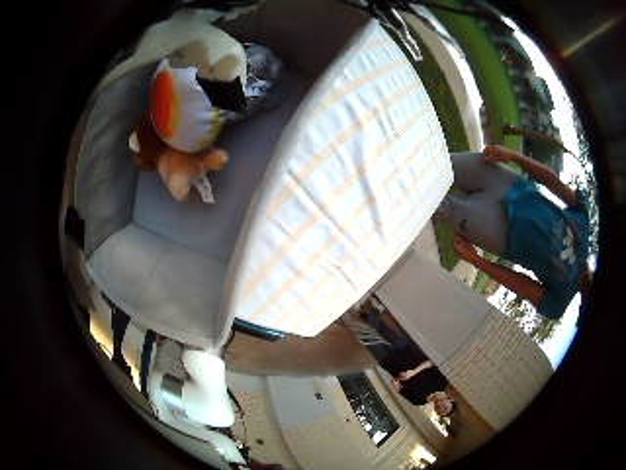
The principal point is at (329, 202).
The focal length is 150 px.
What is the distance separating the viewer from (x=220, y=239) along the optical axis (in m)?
0.199

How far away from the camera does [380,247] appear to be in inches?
13.91

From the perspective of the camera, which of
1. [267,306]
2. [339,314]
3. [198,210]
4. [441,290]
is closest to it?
[198,210]

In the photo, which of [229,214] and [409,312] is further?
[409,312]

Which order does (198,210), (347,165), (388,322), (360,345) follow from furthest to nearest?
(360,345), (388,322), (347,165), (198,210)

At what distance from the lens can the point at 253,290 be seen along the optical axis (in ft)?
0.867

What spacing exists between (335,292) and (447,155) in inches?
20.23

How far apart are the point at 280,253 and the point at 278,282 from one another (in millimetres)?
72

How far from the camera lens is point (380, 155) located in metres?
0.267

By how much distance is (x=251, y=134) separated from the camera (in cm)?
16.8

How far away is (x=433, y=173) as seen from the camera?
0.346 metres

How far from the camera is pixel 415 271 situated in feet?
5.062

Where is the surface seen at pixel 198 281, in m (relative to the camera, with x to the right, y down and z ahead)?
(-0.169, 0.085, 0.146)

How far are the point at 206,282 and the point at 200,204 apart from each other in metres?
0.111

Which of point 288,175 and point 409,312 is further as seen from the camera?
point 409,312

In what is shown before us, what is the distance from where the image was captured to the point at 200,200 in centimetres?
17.3

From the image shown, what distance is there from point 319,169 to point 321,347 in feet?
8.470

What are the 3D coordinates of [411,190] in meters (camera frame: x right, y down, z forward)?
(0.213, -0.064, 0.332)

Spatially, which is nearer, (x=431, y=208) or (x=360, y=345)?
(x=431, y=208)

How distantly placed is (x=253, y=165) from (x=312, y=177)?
92 millimetres

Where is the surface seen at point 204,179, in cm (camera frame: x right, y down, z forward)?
(-15.0, -4.6, 14.6)

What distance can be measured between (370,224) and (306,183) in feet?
0.551

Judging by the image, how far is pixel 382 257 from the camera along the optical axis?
370mm
